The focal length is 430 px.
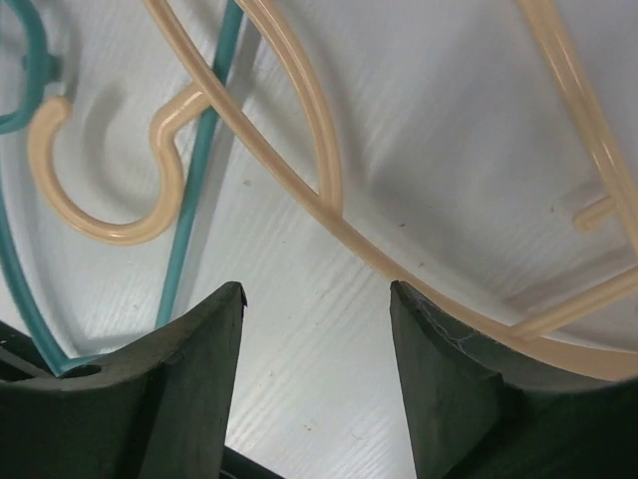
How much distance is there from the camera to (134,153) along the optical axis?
0.631 feet

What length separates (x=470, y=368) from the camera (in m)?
0.076

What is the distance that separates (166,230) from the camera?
0.204 metres

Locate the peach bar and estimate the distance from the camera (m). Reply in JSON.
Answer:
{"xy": [338, 235], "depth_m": 0.189}

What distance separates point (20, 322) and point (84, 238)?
0.076 meters

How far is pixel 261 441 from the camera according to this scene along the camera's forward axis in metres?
0.247

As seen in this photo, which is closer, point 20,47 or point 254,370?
point 20,47

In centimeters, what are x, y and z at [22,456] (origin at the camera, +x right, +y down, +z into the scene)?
(-3.1, 2.3, 4.5)

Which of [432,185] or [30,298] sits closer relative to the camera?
[432,185]

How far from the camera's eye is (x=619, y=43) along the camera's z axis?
15.1cm

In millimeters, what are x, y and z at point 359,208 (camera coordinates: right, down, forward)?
(18, -14, 187)

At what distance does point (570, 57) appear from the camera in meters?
0.155

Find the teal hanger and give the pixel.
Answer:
[198, 190]

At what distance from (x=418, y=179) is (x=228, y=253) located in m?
0.093

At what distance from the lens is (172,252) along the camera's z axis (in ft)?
0.673

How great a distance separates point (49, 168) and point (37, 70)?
42 millimetres

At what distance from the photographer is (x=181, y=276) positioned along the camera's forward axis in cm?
21.3

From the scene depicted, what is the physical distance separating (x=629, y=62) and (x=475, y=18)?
57mm
